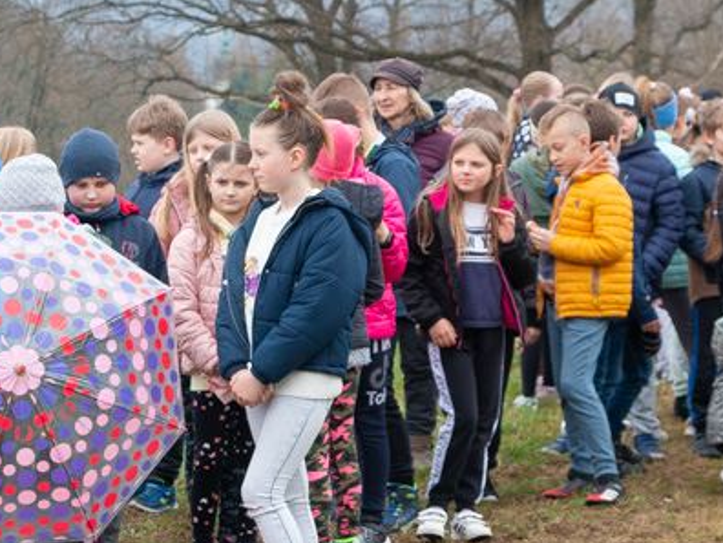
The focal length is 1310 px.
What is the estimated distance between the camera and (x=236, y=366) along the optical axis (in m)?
5.03

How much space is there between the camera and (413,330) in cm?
785

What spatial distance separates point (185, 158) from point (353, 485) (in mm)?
1732

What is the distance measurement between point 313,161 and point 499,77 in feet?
51.2

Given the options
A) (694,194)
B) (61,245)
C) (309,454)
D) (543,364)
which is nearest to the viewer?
(61,245)

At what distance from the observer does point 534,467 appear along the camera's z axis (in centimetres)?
835

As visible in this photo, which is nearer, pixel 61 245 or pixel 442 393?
pixel 61 245

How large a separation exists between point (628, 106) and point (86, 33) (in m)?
13.6

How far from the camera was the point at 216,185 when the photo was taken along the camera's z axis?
5.74 meters

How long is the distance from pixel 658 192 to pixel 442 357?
2191 mm

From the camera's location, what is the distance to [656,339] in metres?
7.86

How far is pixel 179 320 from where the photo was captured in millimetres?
5988

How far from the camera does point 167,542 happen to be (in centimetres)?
676

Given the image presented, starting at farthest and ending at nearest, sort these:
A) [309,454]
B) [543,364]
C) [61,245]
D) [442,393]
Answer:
[543,364], [442,393], [309,454], [61,245]

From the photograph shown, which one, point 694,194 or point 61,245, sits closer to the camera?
point 61,245

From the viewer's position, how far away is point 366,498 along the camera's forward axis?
6433mm

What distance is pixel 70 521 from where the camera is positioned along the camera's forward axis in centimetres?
442

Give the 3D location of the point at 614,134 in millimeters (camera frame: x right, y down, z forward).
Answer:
(1446, -783, 7500)

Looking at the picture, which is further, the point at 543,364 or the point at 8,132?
the point at 543,364

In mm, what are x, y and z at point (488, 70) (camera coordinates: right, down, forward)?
(1968, -3118, 20330)

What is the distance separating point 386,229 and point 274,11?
47.4 ft

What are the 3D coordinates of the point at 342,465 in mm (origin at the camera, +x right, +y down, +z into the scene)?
(-87, 877, 5950)

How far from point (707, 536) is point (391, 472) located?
1658mm
